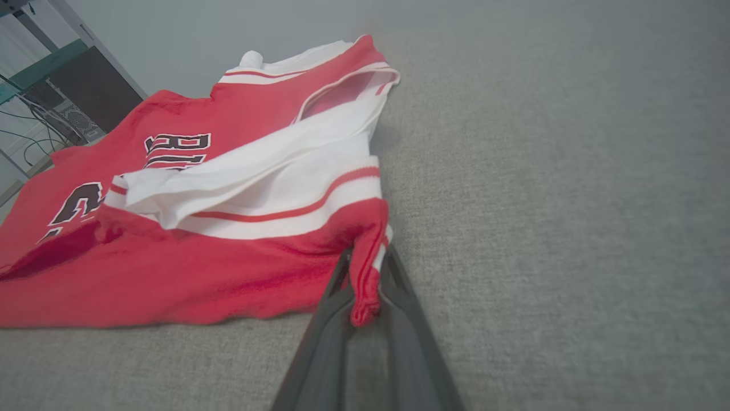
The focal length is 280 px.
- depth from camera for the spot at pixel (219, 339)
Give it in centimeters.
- Maybe 11.3cm.
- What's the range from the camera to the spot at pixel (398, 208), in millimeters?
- 122mm, roughly.
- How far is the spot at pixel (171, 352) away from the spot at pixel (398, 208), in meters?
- They're about 0.113m apart.
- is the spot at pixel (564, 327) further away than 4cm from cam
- yep
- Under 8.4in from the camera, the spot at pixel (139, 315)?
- yep
